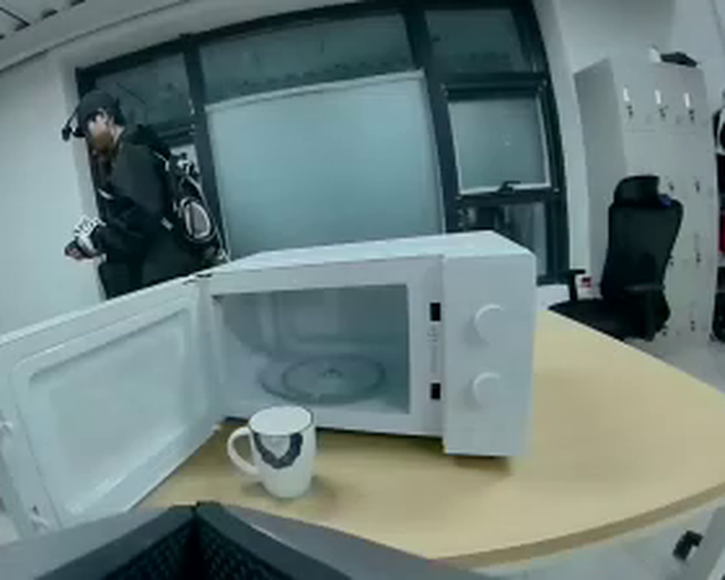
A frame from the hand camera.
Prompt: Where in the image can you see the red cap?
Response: red cap not visible

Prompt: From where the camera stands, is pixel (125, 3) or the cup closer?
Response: the cup

